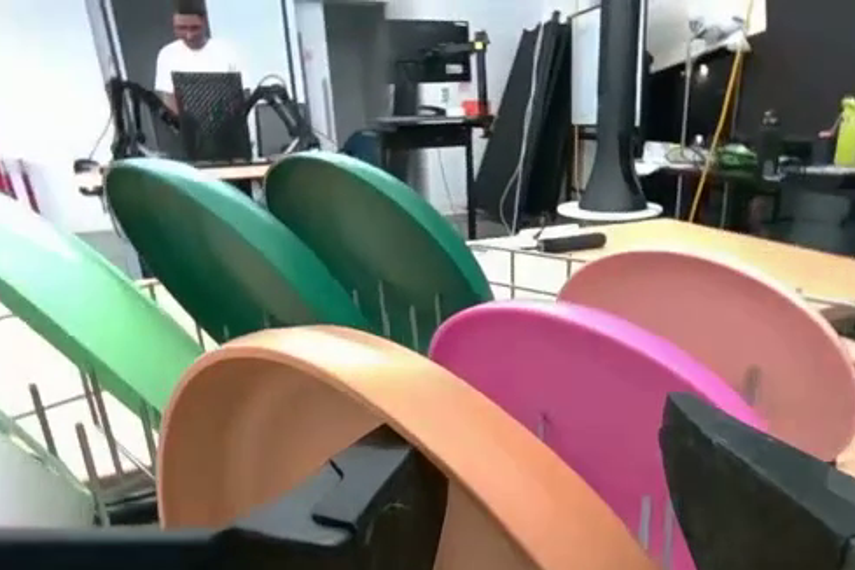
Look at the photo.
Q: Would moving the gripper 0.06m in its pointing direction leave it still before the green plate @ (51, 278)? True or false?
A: True
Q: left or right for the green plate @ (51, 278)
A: Should be left.
